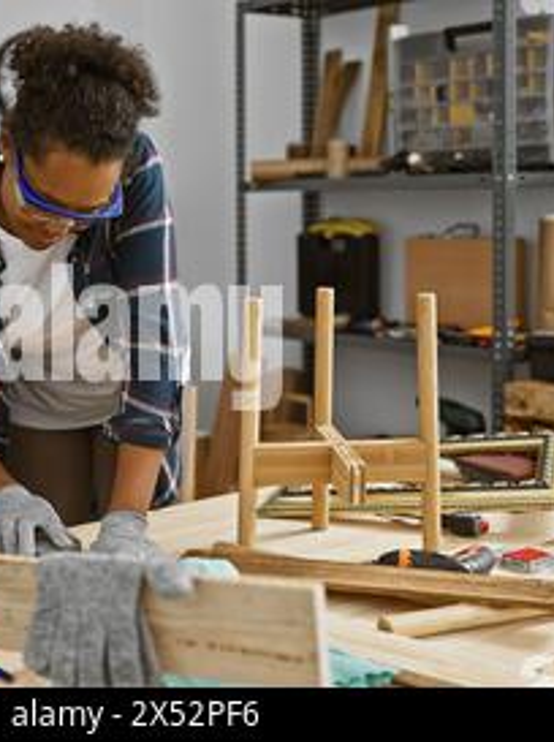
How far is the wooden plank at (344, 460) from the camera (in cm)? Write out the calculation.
Opposite edges: (331, 424), (357, 506)
Real span ≈ 10.3 cm
Apparent span = √((357 − 331)² + (506 − 424)²) = 86 px
Focal length ≈ 1200 px
Distance from the camera = focal length × real span ÷ apparent span = 1200 × 10.3 ÷ 86 = 143.7 cm
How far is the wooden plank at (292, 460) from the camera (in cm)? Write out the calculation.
Opposite edges: (253, 465), (331, 461)
Real span ≈ 9.7 cm
Apparent span = √((331 − 253)² + (465 − 461)²) = 78 px
Distance from the camera = focal length × real span ÷ apparent span = 1200 × 9.7 ÷ 78 = 149.2 cm
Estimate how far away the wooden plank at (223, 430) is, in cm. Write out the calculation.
Opposite edges: (226, 378), (222, 494)
Real span ≈ 33.0 cm
Apparent span = √((226 − 222)² + (494 − 378)²) = 116 px
Distance from the camera = focal length × real span ÷ apparent span = 1200 × 33.0 ÷ 116 = 341.4 cm
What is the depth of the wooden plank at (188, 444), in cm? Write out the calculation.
Opposite edges: (190, 385), (186, 502)
Real span ≈ 20.9 cm
Apparent span = √((190 − 186)² + (502 − 385)²) = 117 px
Distance from the camera = focal length × real span ÷ apparent span = 1200 × 20.9 ÷ 117 = 214.4 cm
